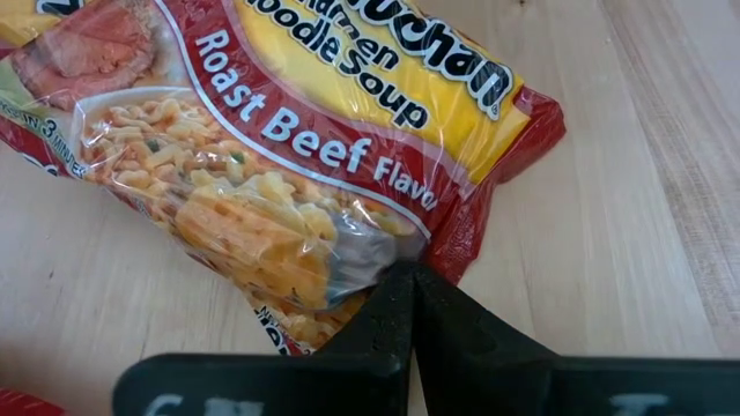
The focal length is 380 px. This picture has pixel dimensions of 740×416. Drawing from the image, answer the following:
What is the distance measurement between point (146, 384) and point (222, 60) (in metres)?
0.080

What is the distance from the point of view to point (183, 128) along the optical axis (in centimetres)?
8.8

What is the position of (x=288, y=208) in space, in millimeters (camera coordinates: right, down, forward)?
(-19, -1, 85)

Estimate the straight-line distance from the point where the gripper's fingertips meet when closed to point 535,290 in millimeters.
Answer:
43

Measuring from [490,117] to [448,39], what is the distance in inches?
0.91

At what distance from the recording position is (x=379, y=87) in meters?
0.093

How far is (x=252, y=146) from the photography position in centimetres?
8.7

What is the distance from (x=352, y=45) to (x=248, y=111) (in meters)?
0.031

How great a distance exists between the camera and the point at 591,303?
11.6cm

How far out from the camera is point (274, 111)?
0.293 feet

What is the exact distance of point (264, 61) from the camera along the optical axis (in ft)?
0.303

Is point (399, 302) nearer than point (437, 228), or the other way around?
point (399, 302)

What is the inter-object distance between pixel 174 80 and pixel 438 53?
0.219ft

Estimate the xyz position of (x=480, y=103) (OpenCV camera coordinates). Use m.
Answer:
(0.028, -0.028, 0.098)

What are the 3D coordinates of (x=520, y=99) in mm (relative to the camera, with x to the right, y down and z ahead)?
(41, -31, 102)

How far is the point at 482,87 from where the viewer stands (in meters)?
0.098

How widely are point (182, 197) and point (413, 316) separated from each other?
0.058 meters

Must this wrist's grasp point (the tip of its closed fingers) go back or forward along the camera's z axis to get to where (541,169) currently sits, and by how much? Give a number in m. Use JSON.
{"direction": "forward", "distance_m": 0.024}

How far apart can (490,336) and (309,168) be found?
0.171 feet

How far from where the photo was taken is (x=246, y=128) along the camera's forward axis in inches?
3.45

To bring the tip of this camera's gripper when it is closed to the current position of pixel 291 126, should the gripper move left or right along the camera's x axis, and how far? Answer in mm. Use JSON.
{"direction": "left", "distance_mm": 29}

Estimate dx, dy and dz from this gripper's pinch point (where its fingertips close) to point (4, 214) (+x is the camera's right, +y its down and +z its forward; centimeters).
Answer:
(-17.0, -1.8, 5.1)

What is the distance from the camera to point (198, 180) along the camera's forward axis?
0.086 m
